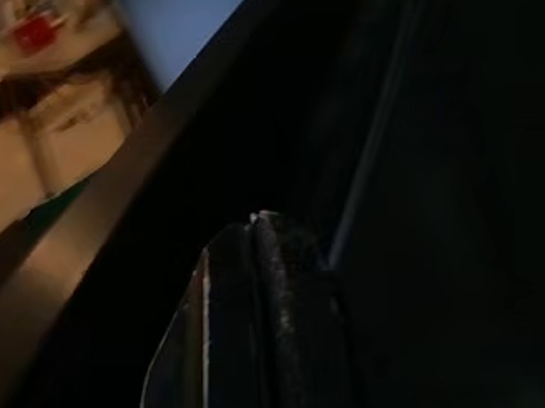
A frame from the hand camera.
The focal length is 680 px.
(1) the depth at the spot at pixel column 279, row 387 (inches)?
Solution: Looks like 3 in.
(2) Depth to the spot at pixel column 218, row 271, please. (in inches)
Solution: Roughly 4 in.
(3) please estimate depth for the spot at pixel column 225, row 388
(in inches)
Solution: Its depth is about 3 in.
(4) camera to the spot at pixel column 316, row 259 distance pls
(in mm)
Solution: About 91 mm.
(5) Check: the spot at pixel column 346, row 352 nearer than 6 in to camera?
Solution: yep
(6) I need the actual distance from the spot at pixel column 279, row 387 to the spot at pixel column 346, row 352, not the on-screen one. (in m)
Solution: The distance is about 0.01 m.
